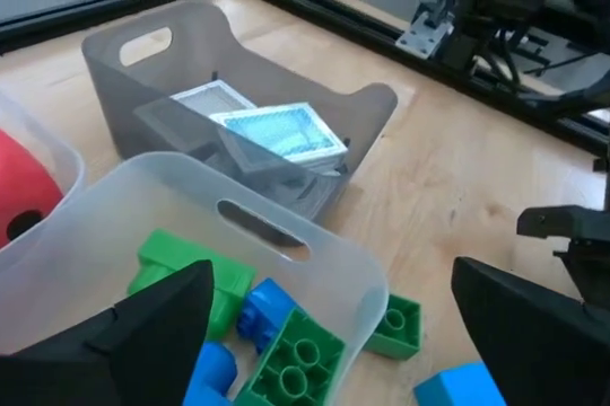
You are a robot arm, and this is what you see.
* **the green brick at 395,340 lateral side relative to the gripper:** right
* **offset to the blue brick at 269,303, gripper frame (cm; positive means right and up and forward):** (-2.5, -6.0, 6.9)
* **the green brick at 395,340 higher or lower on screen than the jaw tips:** lower
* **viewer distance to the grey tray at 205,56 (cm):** 33.9
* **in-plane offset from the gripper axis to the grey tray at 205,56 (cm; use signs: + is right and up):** (-9.6, 7.1)
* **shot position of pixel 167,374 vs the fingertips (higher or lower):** lower
